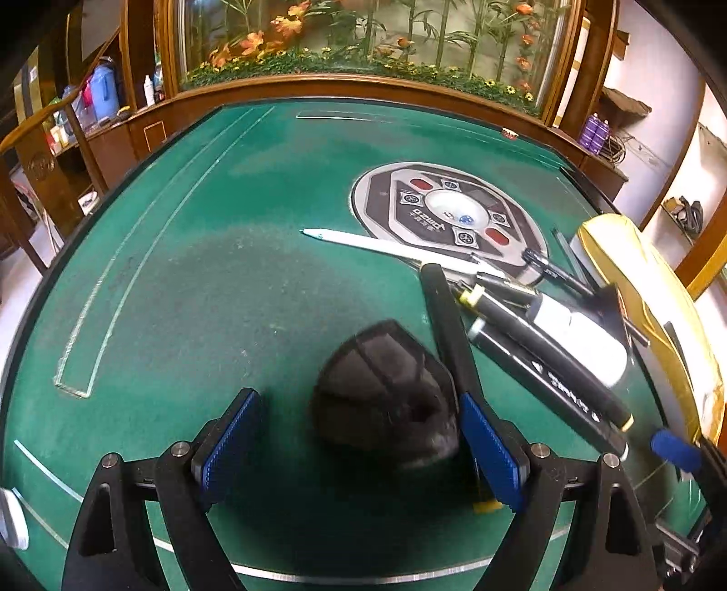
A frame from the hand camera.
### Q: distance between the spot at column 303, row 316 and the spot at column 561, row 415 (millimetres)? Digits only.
164

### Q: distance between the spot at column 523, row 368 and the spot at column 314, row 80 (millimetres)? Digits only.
1227

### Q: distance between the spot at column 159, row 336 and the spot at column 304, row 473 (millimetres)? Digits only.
115

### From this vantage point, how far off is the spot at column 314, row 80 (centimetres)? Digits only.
82.6

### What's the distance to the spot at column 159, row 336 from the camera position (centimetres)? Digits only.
13.7

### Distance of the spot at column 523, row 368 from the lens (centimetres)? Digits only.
13.3

